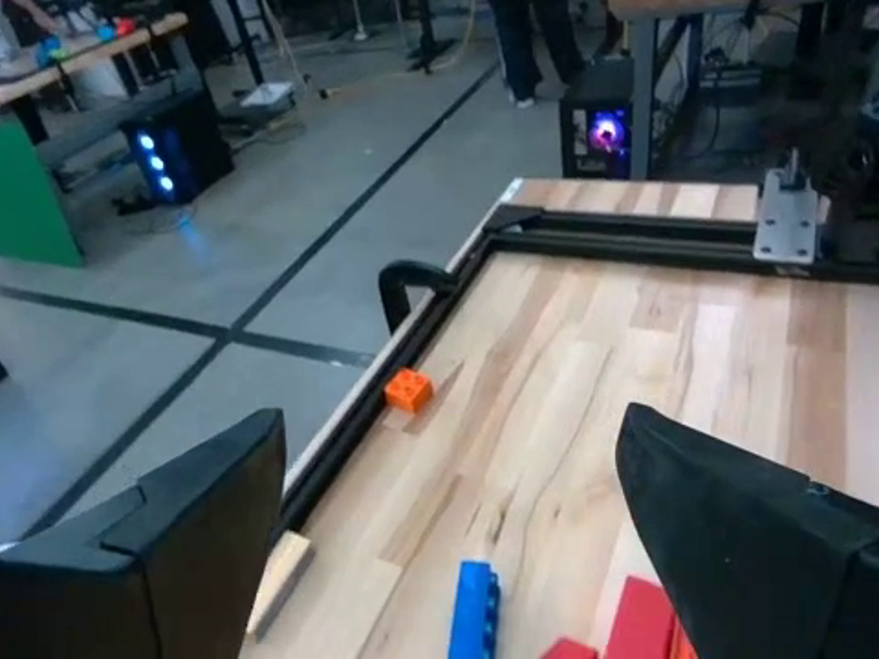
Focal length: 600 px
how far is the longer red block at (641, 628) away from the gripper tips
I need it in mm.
Approximately 302 mm.

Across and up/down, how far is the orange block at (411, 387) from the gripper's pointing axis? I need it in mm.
It's 4 mm to the right and 177 mm down in the gripper's frame.

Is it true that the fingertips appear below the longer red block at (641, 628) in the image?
No.

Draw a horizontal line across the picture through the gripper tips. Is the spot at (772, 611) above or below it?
The spot at (772, 611) appears below the gripper tips in the picture.

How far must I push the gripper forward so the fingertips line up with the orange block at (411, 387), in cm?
Around 40.5 cm to go.

